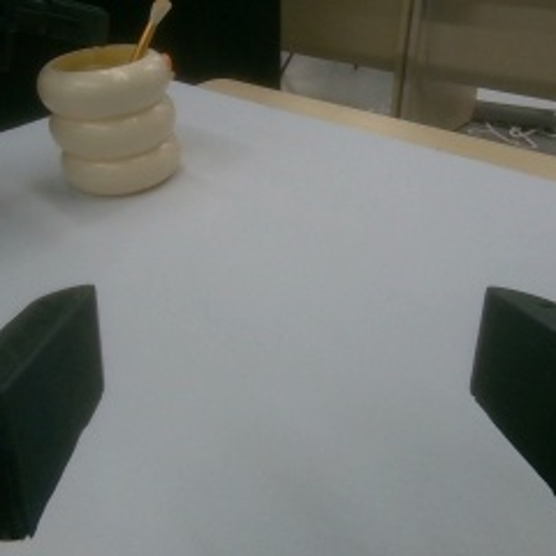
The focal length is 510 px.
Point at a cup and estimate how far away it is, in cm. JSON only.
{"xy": [103, 91], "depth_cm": 36.1}
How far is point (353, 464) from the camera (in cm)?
21.2
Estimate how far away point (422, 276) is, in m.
0.309
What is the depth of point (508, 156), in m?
0.465
